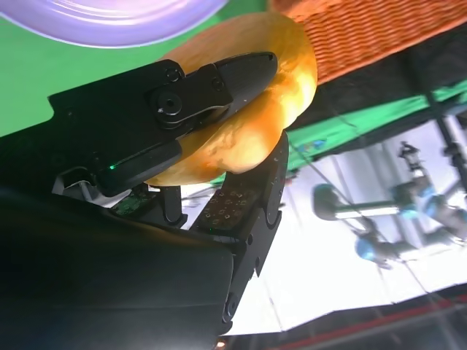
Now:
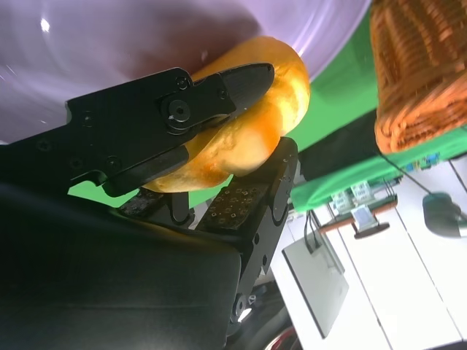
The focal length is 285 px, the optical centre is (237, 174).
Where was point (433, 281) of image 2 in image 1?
[317, 262]
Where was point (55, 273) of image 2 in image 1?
on the gripper
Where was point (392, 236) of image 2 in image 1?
[288, 225]
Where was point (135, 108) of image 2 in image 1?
on the gripper
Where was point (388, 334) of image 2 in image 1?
[279, 311]
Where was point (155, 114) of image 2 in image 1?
on the gripper
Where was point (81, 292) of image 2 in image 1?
on the gripper
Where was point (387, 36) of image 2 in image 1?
out of view
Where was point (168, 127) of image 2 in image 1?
on the gripper
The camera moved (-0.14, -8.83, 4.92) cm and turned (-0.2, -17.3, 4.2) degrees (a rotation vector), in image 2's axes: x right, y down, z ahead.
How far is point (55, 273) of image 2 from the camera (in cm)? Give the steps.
Same point in image 1: it moves with the camera, so can't triangulate
Estimated depth ~ 4.9 cm
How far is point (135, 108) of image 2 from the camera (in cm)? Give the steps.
Same point in image 1: it moves with the camera, so can't triangulate
Estimated depth ~ 7.5 cm
